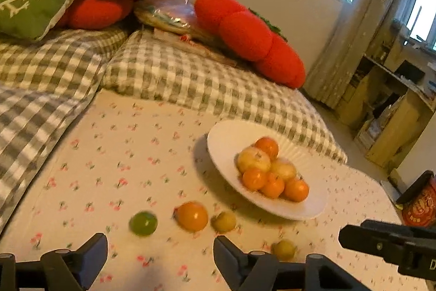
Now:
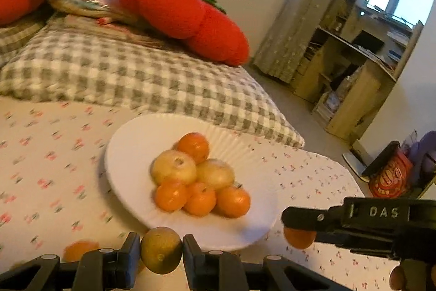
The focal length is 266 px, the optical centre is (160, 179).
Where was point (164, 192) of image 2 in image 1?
[250, 175]
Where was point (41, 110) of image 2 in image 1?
[142, 105]
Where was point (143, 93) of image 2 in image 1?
[224, 103]
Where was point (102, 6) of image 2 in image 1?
[184, 24]
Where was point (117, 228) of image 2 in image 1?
[212, 199]
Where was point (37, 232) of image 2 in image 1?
[151, 194]
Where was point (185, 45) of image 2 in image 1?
[254, 66]
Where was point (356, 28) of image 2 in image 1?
[399, 57]
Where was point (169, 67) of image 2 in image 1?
[244, 84]
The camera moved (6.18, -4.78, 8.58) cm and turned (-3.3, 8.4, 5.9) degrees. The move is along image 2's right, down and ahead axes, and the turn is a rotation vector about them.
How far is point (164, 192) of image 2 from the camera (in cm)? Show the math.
Match in image 1: (250, 175)
Lens distortion: too large to triangulate
Depth by eye ≈ 26.0 cm
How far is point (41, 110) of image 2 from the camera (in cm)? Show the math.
Match in image 1: (142, 105)
Lens distortion: too large to triangulate
Depth by eye ≈ 35.5 cm
